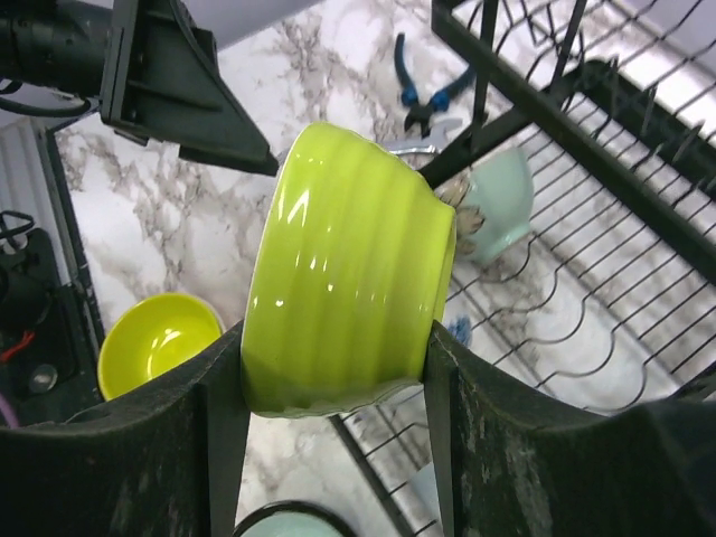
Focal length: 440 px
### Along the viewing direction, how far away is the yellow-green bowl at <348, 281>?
about 11.7 cm

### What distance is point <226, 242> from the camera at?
about 49.2 cm

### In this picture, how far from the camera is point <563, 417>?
about 6.7 cm

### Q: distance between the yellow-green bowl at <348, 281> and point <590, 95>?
about 45.7 cm

